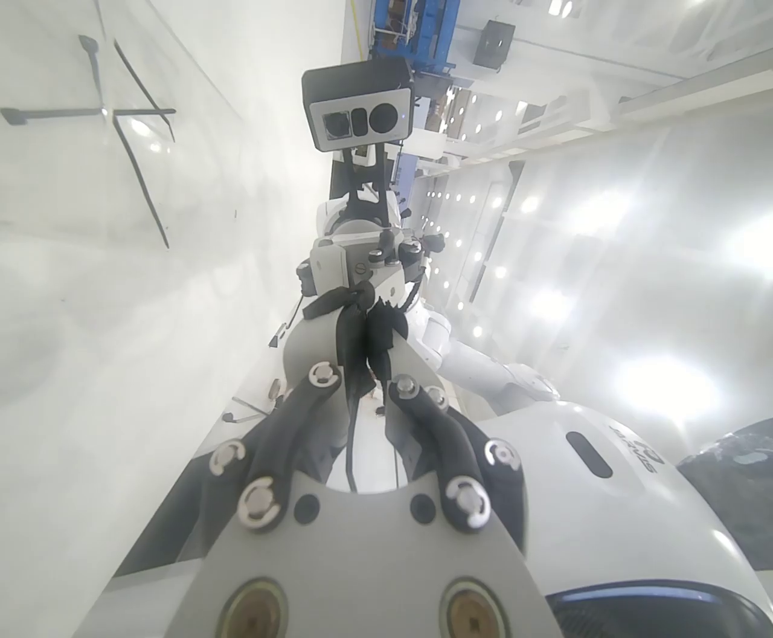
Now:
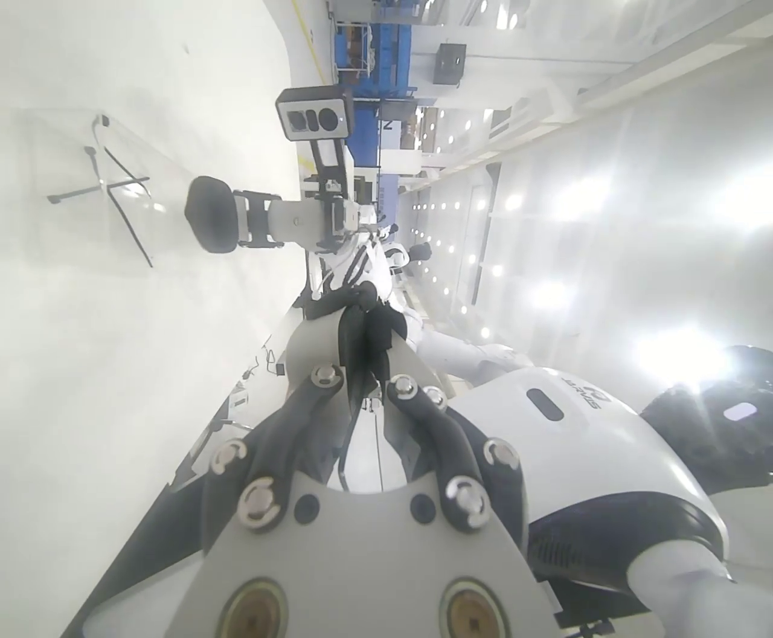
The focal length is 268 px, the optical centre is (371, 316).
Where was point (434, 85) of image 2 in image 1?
[473, 65]
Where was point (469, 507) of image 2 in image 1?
on the gripper
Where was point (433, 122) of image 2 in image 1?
[463, 106]
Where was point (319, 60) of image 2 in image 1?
[358, 15]
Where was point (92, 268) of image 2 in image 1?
[78, 241]
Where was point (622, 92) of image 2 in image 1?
[664, 108]
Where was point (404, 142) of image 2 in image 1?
[429, 122]
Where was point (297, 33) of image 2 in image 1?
out of view
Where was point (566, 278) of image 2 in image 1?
[567, 291]
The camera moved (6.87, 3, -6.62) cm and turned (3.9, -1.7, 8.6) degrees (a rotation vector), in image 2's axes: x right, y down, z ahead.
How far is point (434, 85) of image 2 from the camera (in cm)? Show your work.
In image 1: (473, 65)
Lens distortion: small
Corrected for the turn = (473, 65) rotated by (-3.9, 1.7, -8.6) degrees = (440, 83)
Parallax in x = 440 − 434 = 6 px, too small to triangulate
Depth ≈ 429.2 cm
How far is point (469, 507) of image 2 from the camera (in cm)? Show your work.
In image 1: it moves with the camera, so can't triangulate
Depth ≈ 5.7 cm
